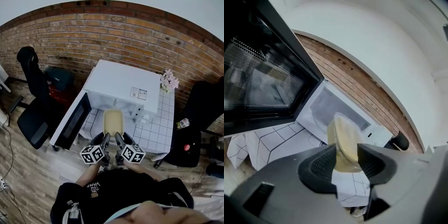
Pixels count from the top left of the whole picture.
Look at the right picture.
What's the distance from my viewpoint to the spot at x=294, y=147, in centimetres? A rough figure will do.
It's 20 cm away.
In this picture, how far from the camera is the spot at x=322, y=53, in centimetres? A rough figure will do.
The spot at x=322, y=53 sits about 67 cm away.
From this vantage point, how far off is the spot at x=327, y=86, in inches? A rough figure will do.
That's 11 in.
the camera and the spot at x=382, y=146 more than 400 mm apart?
no
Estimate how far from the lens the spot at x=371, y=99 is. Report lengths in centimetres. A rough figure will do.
It's roughly 70 cm from the lens.
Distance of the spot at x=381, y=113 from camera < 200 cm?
yes
